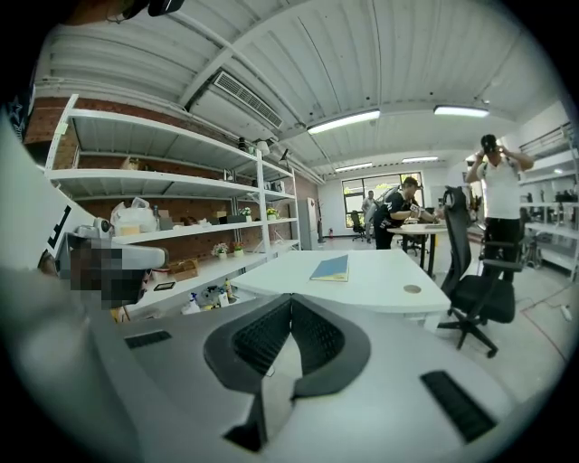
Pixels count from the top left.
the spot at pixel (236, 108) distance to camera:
1.37 m
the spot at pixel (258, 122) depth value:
1.75 m
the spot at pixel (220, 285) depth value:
1.66 m
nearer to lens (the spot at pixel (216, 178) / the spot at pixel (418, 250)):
the spot at pixel (216, 178)
